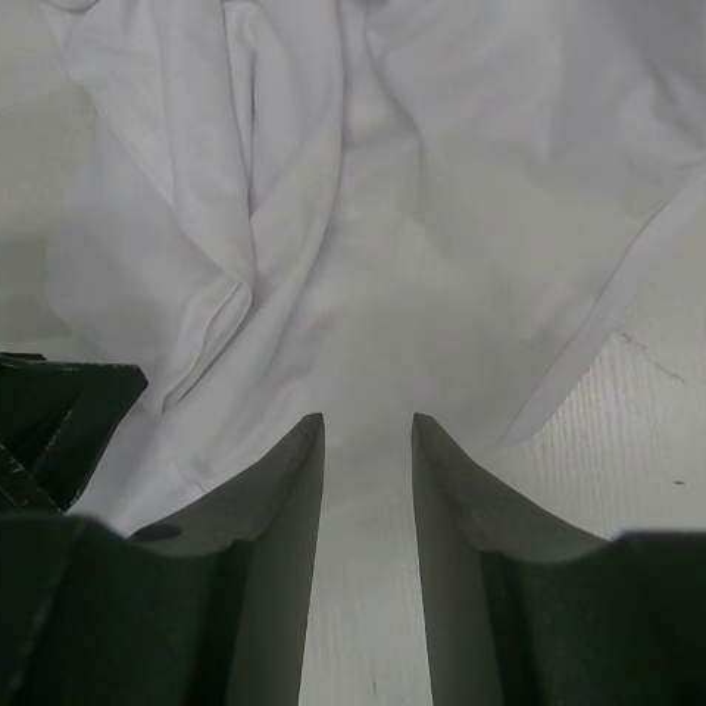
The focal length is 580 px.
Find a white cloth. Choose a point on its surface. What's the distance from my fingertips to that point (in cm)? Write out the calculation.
Where the fingertips would meet: at (362, 428), depth ≈ 14.9 cm
White cloth: at (361, 212), depth ≈ 30.4 cm
Ahead = object depth − fingertip depth = 30.4 − 14.9 = 15.5 cm
Right of the fingertips ≈ -0.2 cm
Down from the fingertips ≈ -9.6 cm
Total distance = √(ahead² + right² + down²) = √(15.5² + (-0.2)² + (-9.6)²) = 18.2 cm
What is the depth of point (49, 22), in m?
0.348
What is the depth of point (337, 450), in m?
0.303
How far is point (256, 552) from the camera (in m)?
0.066
